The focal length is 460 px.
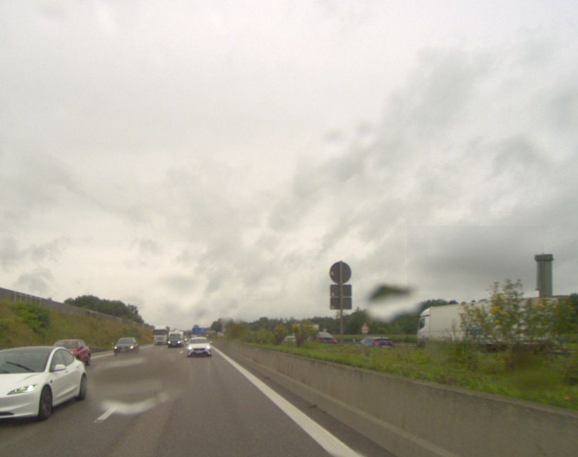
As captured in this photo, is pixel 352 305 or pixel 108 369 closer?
pixel 352 305

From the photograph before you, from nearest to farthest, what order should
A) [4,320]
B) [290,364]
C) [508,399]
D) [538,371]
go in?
[508,399] < [538,371] < [290,364] < [4,320]

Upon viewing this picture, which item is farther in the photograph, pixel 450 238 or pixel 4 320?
pixel 4 320

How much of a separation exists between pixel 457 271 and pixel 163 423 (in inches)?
1234

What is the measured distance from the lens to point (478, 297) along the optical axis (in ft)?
93.0

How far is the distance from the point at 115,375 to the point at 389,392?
1606 centimetres

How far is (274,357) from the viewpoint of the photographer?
15.6 metres

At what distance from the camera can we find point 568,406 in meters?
4.86

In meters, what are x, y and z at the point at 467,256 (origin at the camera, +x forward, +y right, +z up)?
(36.26, 12.29, -2.40)

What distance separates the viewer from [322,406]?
8.73m

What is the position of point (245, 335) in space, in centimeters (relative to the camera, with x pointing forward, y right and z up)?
(4377, -430, -1019)

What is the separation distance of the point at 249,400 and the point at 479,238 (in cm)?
2958

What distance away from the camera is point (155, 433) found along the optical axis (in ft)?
23.2

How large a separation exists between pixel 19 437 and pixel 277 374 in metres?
9.02

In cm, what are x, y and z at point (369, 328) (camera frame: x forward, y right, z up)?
(6809, 1121, -1454)

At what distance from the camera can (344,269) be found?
16.0 m

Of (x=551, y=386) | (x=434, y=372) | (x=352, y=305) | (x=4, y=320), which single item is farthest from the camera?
(x=4, y=320)

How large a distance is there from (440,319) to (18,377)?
28659mm

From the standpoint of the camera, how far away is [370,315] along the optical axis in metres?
68.4

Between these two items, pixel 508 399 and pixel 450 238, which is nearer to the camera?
pixel 508 399

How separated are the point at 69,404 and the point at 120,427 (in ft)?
8.46

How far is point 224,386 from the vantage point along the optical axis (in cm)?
1382

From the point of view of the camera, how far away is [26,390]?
737 centimetres
